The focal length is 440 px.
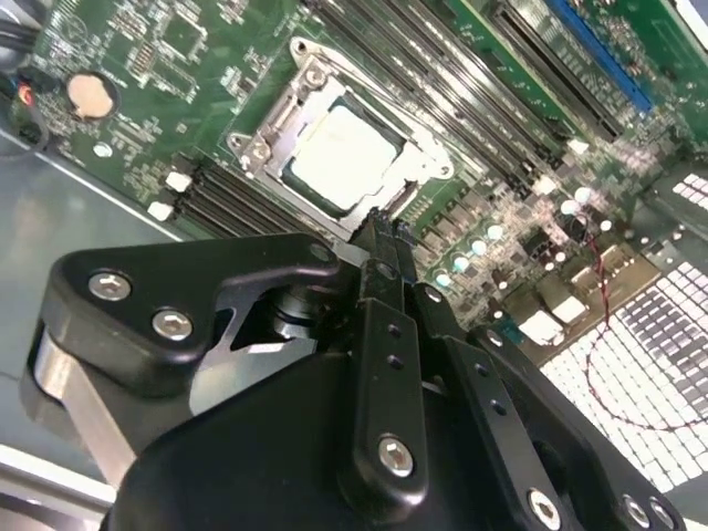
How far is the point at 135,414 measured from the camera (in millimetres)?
64

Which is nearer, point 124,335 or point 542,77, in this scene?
point 124,335

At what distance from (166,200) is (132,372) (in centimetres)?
17.5

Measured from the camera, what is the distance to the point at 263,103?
0.215 meters

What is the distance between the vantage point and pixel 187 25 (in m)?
0.197

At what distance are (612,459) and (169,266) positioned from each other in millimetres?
95

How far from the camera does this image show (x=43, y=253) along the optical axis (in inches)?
7.09

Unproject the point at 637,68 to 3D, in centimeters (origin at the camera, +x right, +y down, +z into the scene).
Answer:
(12.1, -8.3, 18.4)

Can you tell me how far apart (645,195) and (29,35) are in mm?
327

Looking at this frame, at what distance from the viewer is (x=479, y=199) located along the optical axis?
9.35 inches

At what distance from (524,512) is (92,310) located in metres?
0.069

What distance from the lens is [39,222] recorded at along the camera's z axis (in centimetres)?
19.0

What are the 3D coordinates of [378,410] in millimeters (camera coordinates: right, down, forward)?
(4, 23, 68)

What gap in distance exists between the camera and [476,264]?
10.41 inches

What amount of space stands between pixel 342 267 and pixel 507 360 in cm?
4.9

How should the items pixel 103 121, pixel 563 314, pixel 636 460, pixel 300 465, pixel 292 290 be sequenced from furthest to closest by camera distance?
pixel 563 314, pixel 103 121, pixel 636 460, pixel 292 290, pixel 300 465

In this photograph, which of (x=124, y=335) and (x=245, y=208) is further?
(x=245, y=208)

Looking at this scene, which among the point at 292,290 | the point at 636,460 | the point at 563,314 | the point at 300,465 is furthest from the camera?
the point at 563,314

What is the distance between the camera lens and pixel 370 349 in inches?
3.23

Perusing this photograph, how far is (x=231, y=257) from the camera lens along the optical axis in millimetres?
92

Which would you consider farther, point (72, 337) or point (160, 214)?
point (160, 214)

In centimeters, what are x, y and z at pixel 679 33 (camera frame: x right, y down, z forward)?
(10.7, -7.5, 14.1)

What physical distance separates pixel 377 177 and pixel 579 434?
0.162 metres
